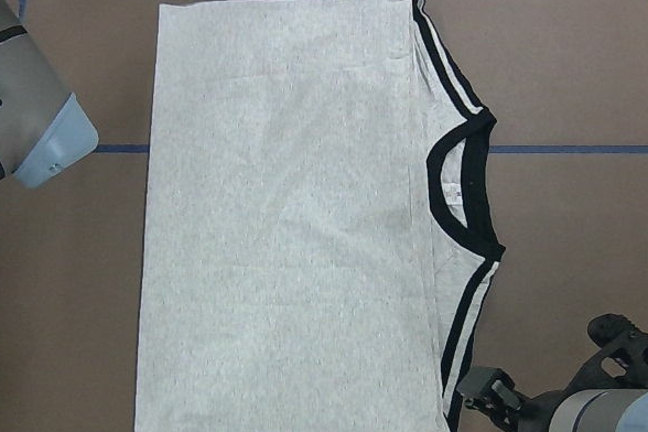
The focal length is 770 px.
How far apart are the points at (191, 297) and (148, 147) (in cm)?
19.2
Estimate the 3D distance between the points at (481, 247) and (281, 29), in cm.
35.9
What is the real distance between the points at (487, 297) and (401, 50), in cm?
31.5
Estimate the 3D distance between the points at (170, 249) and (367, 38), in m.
0.348
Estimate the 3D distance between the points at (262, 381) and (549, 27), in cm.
56.3
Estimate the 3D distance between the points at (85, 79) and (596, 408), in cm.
71.1
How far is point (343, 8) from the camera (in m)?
0.944
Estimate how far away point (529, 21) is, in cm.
97.1
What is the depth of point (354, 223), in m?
0.856
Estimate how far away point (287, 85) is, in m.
0.923
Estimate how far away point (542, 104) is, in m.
0.926
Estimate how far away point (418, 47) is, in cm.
93.5
